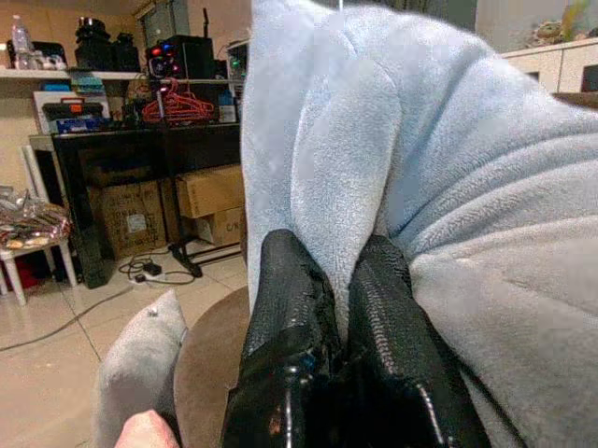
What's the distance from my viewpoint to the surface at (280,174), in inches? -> 4 inches from the camera.
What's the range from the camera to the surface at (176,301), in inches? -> 31 inches, roughly.
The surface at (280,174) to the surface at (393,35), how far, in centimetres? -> Roughly 5 centimetres in a straight line.
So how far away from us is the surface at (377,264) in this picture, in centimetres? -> That's 8 centimetres.
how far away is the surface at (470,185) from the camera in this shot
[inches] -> Roughly 3 inches from the viewpoint.
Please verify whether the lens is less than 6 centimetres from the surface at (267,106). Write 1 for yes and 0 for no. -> 0
